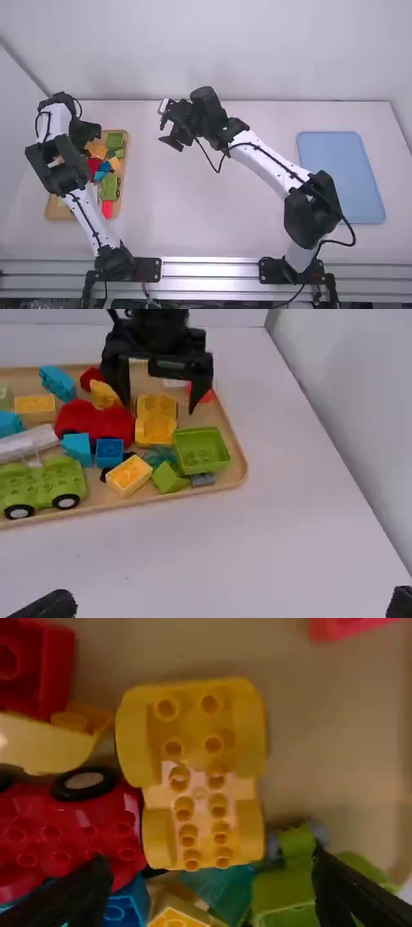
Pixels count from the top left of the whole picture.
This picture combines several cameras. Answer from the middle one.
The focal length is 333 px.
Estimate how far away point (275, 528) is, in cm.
43.2
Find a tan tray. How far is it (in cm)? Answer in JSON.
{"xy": [238, 467], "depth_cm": 47.5}
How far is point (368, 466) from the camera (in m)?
0.515
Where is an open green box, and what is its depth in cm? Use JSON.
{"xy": [201, 450], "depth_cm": 44.3}
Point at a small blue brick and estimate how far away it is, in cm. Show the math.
Location: (109, 453)
Edges: (94, 453), (124, 453)
Size in pixels = 124 - 94 = 30 px
True size: about 3.6 cm
Distance = focal length * true size / size in pixels = 333 * 3.6 / 30 = 40.0 cm
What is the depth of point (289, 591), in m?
0.387
